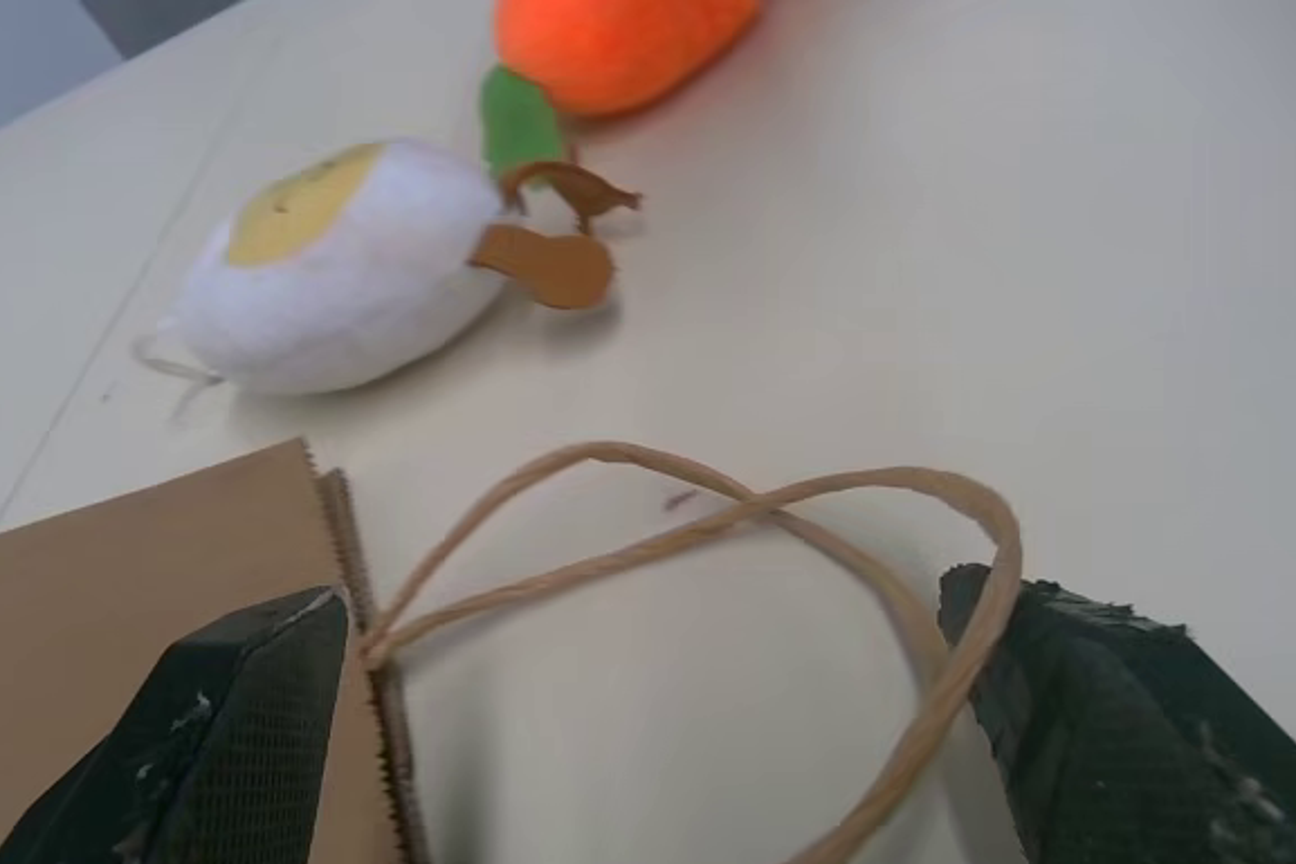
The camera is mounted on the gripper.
Operator: In 'from the camera, the orange carrot plush toy at (605, 57) is on the ___ of the white egg-shaped plush toy at (342, 274)', which option is incorrect, left or right?
Robot: left
Operator: If the white egg-shaped plush toy at (342, 274) tows the orange carrot plush toy at (605, 57) behind it, which way is the pair heading in the image, right or left?
Robot: left
Operator: Reading the picture upward from its lower edge, which comes last, the orange carrot plush toy at (605, 57) or the white egg-shaped plush toy at (342, 274)?
Robot: the orange carrot plush toy
